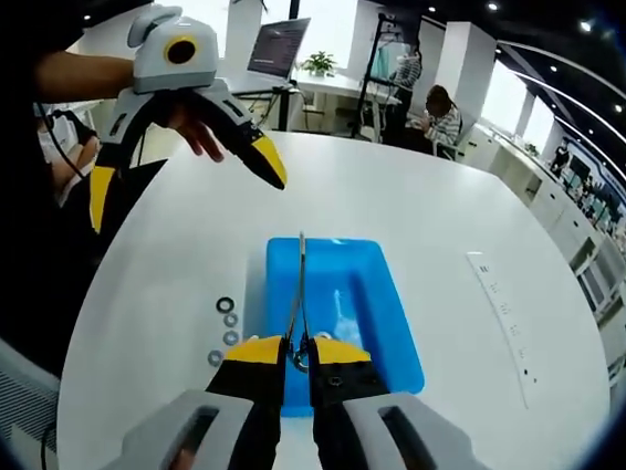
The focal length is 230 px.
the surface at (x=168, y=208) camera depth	317mm
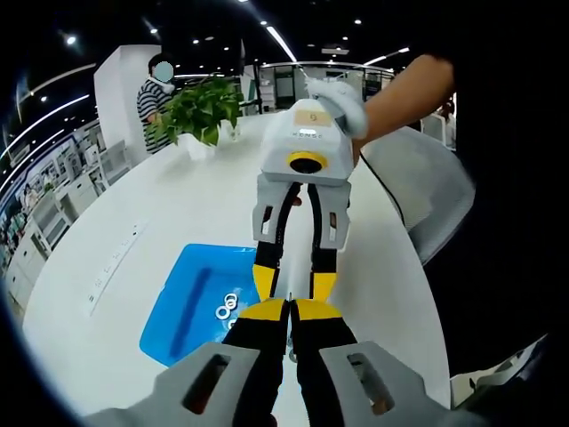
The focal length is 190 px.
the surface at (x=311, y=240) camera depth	307mm
